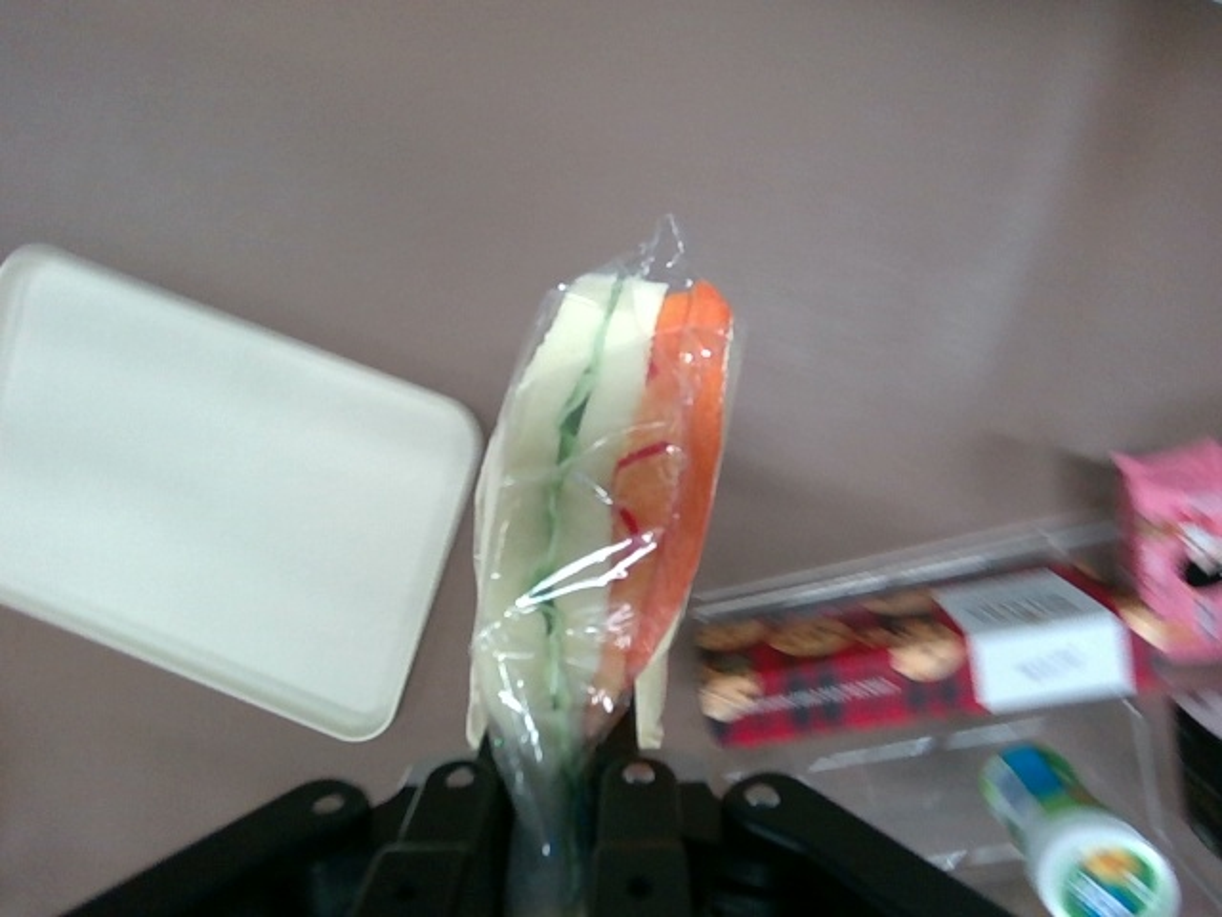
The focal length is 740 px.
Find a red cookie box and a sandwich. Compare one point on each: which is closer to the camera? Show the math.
Red cookie box: at (888, 652), depth: about 39.2 cm
Sandwich: at (602, 518), depth: about 14.1 cm
Comparison: 14.1 < 39.2
Closer to the camera: sandwich
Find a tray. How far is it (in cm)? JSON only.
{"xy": [212, 518], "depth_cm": 54.4}
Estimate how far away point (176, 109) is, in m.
0.516
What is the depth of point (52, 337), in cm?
54.4
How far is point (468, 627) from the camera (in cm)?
53.0
